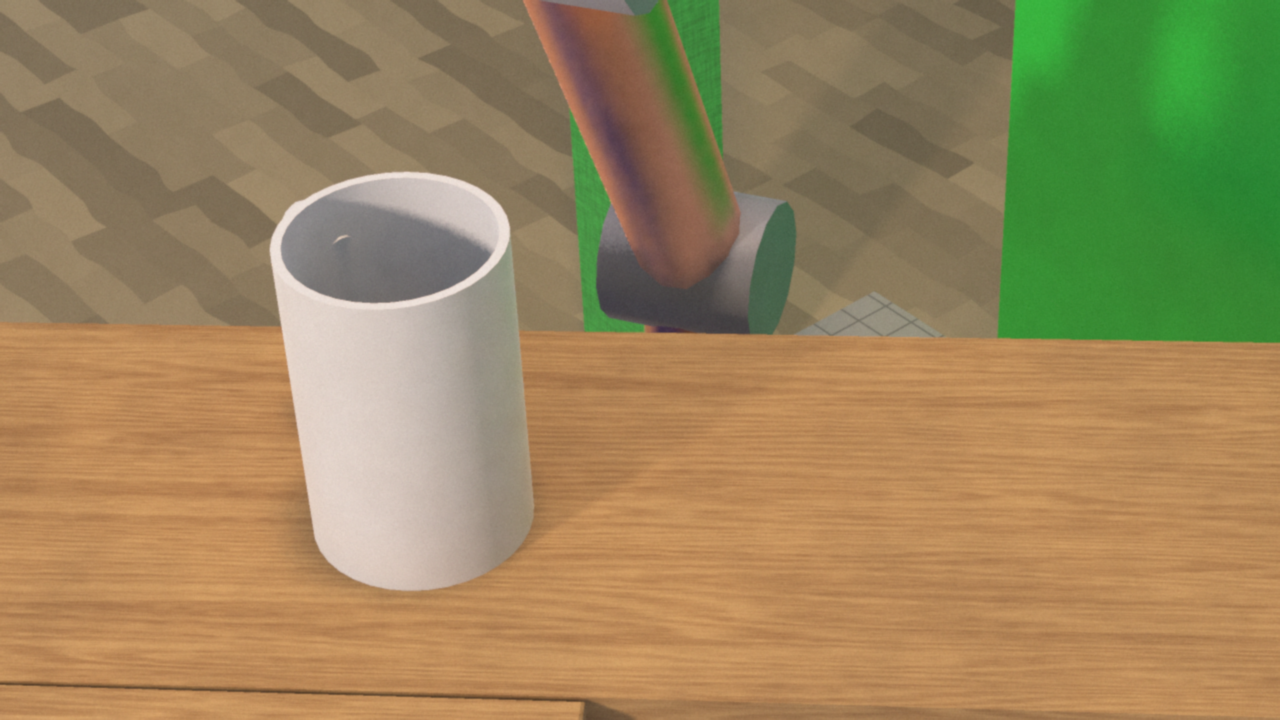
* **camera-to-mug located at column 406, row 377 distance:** 739 millimetres
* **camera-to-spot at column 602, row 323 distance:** 2420 millimetres
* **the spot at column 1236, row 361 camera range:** 862 millimetres
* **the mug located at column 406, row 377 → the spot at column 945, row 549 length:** 179 millimetres
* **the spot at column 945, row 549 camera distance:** 794 millimetres
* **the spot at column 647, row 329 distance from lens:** 1057 millimetres
